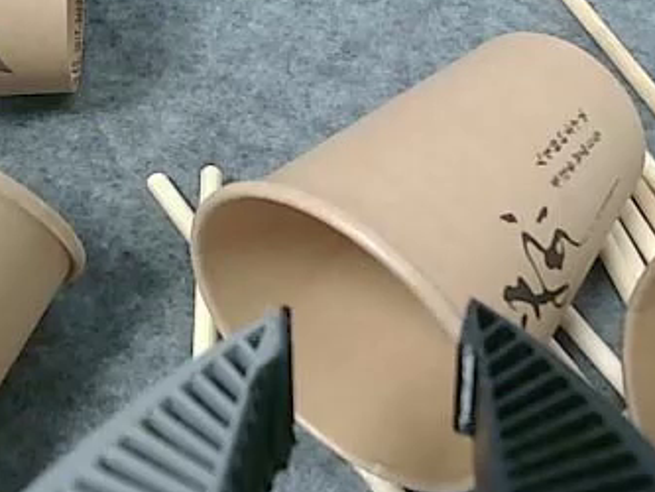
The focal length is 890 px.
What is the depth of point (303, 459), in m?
0.170
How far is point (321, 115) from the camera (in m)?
0.237
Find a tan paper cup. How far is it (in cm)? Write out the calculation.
Pixel: (482, 185)
Opposite edges: (294, 161), (563, 308)
Apparent size = √((563 − 294)² + (308 − 161)²) = 307 px
True size ≈ 5.3 cm
Distance from the camera = focal length × true size / apparent size = 890 × 5.3 / 307 = 15.4 cm
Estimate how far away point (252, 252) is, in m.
0.173
